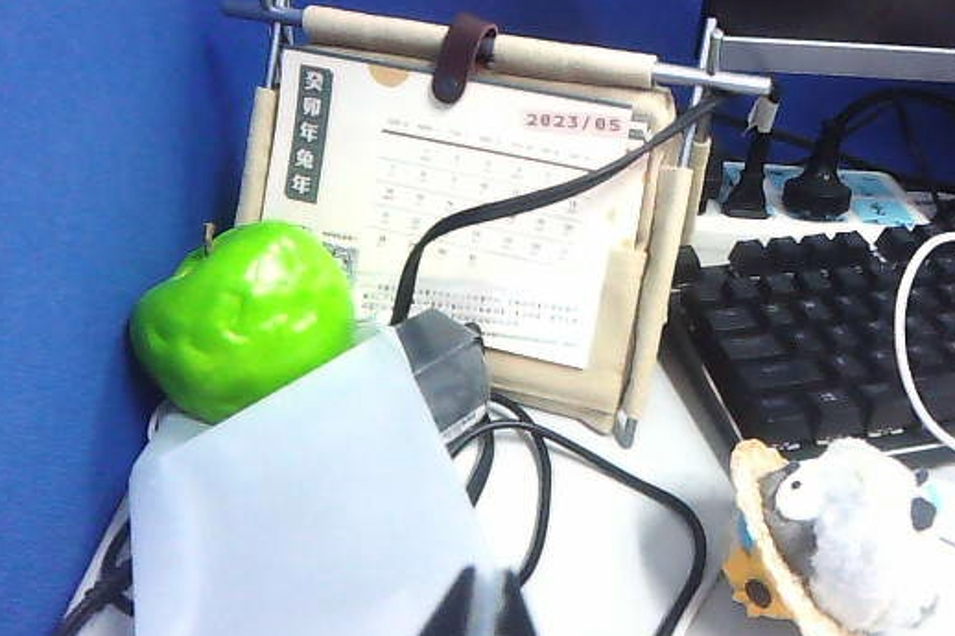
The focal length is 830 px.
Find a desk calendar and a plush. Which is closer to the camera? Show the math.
Desk calendar: at (375, 161), depth ≈ 37.0 cm
Plush: at (837, 548), depth ≈ 25.4 cm
Comparison: 25.4 < 37.0
Answer: plush
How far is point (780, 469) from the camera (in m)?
0.293
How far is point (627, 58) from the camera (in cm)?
34.5
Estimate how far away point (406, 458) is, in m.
0.271
